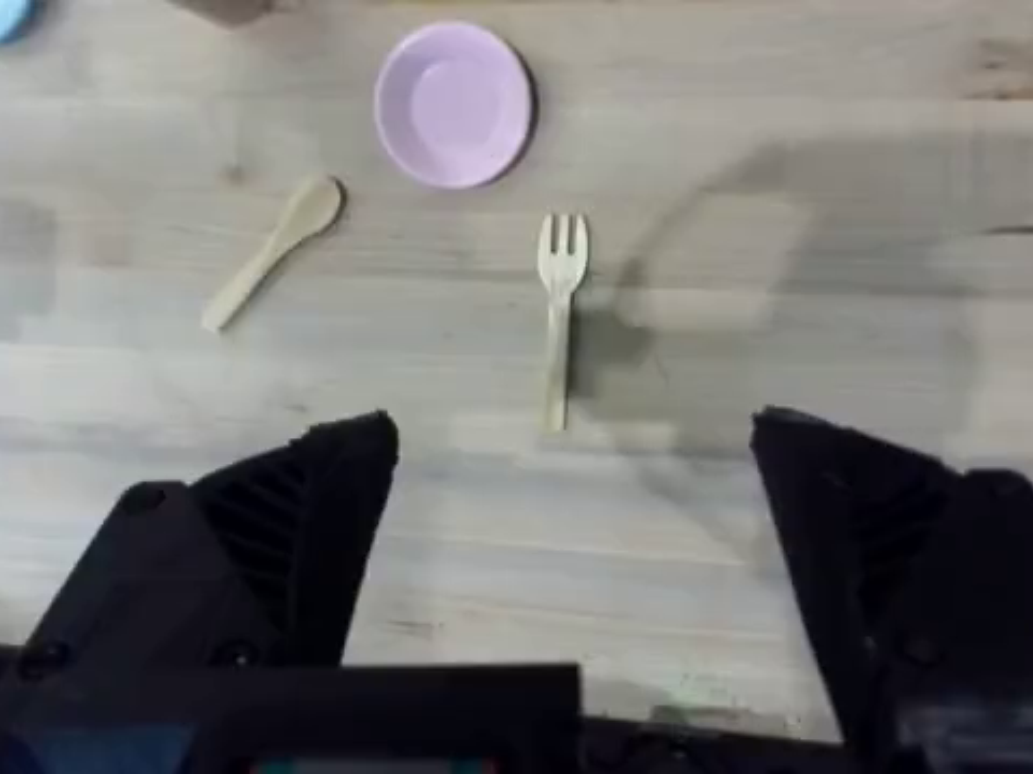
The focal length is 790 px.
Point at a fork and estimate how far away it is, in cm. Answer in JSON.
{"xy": [558, 323], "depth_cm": 40.6}
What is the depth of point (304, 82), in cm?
40.7
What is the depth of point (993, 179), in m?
0.362
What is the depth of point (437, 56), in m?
0.386
